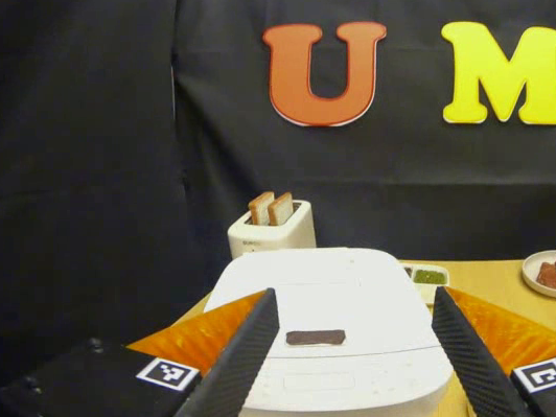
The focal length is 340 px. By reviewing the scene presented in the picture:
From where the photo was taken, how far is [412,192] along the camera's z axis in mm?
787

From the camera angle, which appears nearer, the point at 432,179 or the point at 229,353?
the point at 229,353

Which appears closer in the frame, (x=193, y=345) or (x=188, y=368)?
(x=188, y=368)

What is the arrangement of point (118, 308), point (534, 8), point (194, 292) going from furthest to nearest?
1. point (194, 292)
2. point (118, 308)
3. point (534, 8)

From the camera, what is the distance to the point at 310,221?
739mm

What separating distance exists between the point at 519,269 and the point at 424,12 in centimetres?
76.4

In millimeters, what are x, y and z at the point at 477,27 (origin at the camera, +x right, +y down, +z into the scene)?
(474, -504, 597)

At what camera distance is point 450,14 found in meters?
0.609

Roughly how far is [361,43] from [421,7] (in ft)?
0.643

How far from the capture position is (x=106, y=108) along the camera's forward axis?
0.715m

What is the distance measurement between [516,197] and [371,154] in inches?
16.02

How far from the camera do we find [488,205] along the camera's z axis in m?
0.726

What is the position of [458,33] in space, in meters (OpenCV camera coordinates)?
(0.426, -0.484, 0.621)

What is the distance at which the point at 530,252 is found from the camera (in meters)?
0.723

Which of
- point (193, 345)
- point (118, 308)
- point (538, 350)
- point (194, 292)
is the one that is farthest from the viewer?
point (194, 292)

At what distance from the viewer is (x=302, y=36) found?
2.482 ft

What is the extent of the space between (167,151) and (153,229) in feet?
0.803

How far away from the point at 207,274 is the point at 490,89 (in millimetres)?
1033

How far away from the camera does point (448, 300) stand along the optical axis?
0.129 meters

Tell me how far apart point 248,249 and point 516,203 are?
669 millimetres

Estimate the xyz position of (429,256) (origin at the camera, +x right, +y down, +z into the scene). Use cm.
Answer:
(39.7, 16.1, 83.1)

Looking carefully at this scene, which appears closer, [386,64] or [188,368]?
[188,368]

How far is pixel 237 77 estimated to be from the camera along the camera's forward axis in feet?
2.724
